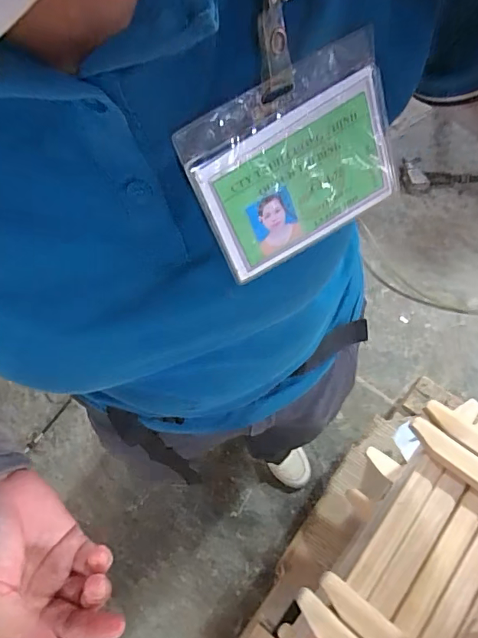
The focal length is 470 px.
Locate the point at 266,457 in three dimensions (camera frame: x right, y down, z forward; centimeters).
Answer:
(6.7, 34.1, 116.3)

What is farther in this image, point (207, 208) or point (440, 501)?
point (440, 501)

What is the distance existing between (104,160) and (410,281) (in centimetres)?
135.6

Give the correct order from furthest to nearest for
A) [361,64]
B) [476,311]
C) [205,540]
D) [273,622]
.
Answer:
[476,311] > [205,540] > [273,622] > [361,64]

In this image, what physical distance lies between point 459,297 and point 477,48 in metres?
1.32

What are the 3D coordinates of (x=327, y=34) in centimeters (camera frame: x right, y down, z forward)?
(3.7, -11.8, 19.5)

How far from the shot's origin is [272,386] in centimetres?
40.3

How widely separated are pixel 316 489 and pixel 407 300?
0.61 m

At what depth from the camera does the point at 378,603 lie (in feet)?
2.26

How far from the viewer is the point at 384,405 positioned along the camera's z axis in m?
1.30

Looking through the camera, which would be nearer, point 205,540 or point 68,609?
point 68,609

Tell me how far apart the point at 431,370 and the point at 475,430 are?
582 mm

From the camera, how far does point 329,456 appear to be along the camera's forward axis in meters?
1.25

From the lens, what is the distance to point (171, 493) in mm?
1243

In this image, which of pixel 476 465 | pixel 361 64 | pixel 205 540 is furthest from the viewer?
pixel 205 540

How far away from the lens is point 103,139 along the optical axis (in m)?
0.19

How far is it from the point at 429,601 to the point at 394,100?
72.9 cm

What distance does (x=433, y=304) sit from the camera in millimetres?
1399

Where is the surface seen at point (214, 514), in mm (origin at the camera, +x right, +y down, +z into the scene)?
(-61, 496, 1195)

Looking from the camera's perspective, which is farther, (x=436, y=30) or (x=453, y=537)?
(x=453, y=537)

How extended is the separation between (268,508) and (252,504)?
0.138 ft

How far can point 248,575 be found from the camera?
3.744 feet

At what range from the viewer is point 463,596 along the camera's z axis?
0.69 meters
